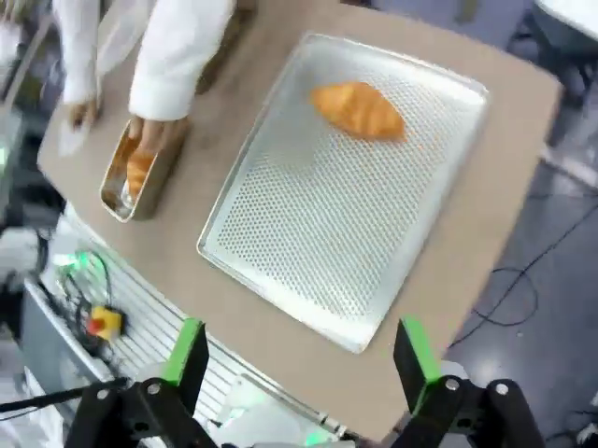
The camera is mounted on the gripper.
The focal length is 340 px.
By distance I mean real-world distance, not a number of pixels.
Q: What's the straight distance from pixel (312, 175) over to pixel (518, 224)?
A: Approx. 1.034 metres.
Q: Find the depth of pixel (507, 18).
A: Approx. 1.162 metres.
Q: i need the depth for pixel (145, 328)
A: Approx. 0.771 metres.
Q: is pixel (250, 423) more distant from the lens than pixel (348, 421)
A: Yes.
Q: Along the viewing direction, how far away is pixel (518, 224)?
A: Approx. 1.117 metres.
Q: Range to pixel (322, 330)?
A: Approx. 0.449 metres.
